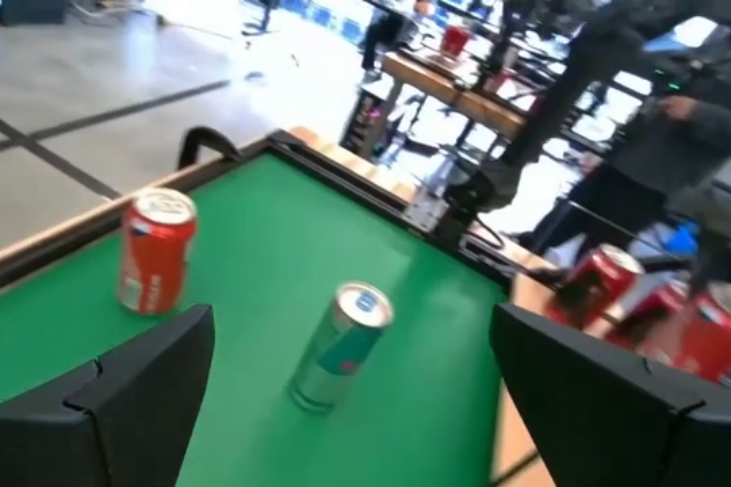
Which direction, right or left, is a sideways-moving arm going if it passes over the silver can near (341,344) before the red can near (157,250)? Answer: left
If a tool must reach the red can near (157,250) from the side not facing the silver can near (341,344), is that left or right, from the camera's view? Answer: left
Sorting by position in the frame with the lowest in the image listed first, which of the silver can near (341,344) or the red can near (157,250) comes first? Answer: the silver can
